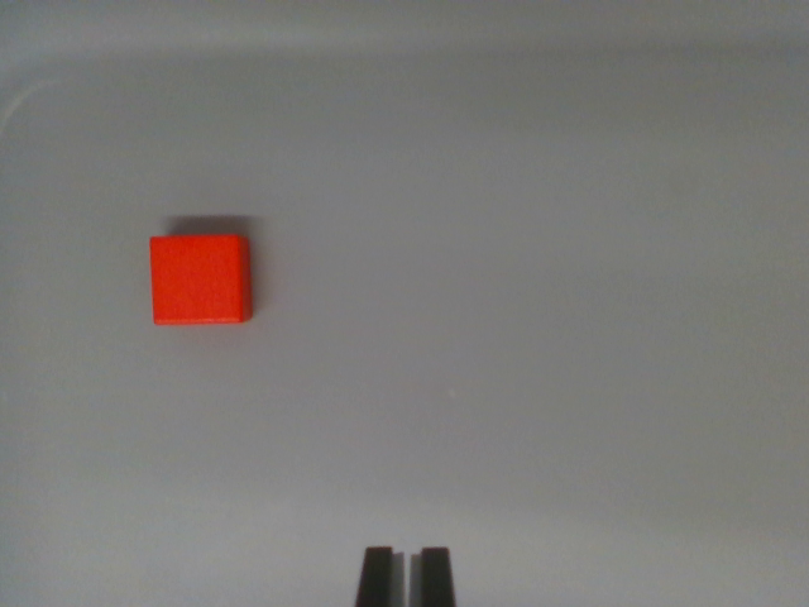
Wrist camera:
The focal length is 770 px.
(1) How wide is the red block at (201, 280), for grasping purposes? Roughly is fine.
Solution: approx. 5 centimetres
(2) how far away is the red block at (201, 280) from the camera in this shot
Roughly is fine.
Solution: approx. 39 centimetres
